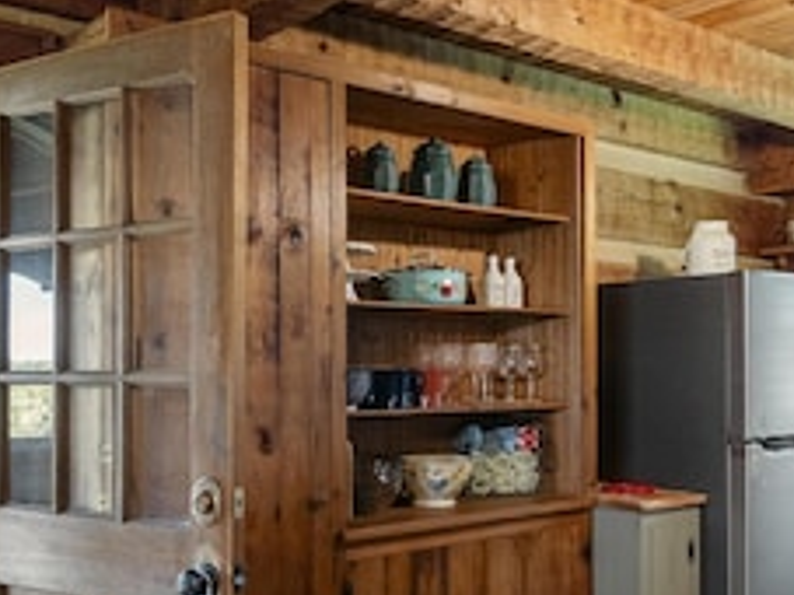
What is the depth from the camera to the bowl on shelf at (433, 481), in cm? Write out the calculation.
Opposite edges: (402, 474), (471, 474)
True size across the view: about 21.0 cm
Size in pixels = 471 - 402 = 69 px
Focal length: about 1000 px
Distance = focal length * true size / size in pixels = 1000 * 21.0 / 69 = 304.3 cm
